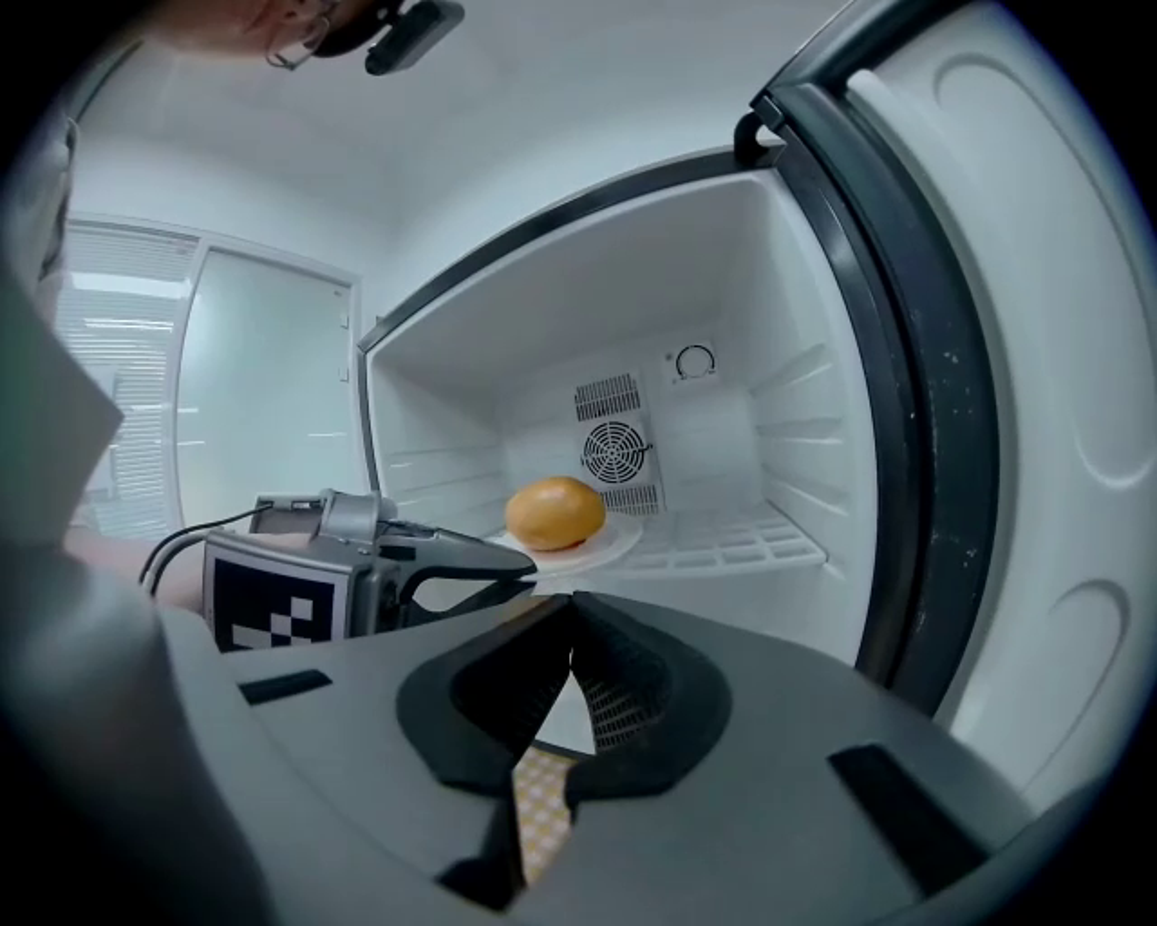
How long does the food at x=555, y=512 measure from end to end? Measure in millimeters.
Estimated 85 mm.
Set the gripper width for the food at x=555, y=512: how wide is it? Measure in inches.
I'd say 2.4 in.
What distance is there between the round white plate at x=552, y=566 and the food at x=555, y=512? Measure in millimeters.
roughly 44 mm
